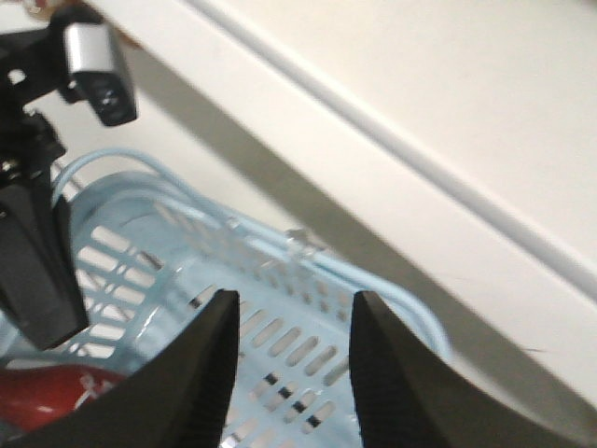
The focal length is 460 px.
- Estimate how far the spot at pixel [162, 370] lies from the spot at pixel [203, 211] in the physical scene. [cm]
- About 23 cm
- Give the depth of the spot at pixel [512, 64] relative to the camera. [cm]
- About 21 cm
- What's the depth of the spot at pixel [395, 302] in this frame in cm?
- About 28 cm
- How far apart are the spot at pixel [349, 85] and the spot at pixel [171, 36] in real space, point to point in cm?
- About 9 cm
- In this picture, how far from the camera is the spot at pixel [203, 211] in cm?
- About 30 cm
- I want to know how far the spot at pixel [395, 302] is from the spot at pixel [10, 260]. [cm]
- About 20 cm
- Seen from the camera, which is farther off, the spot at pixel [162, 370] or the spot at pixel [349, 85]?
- The spot at pixel [349, 85]
